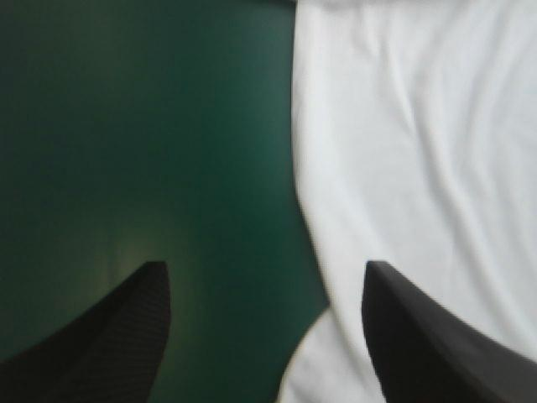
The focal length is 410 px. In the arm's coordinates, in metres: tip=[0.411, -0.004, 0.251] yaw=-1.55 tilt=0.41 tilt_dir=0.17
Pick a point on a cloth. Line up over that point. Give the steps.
Cloth: at (414, 91)
Spot straight below the gripper: (283, 234)
Gap right in the picture ≈ 0.095 m
Gap up in the picture ≈ 0.098 m
Picture right, in the arm's axes = (cos(yaw), sin(yaw)) = (cos(-1.55), sin(-1.55)) = (0.021, -1.000)
Picture up, in the arm's axes = (-sin(yaw), cos(yaw)) = (1.000, 0.021)
Move = gap right × picture right + gap up × picture up = 0.095 × (0.021, -1.000) + 0.098 × (1.000, 0.021) = (0.100, -0.093) m
Target = tip + move = (0.411, -0.004) + (0.100, -0.093) = (0.511, -0.097) m
Distance to move = √(0.100² + (-0.093)²) = 0.137 m
Lined up before moving (within 0.02 m)? 0.137 ≥ 0.02, so no
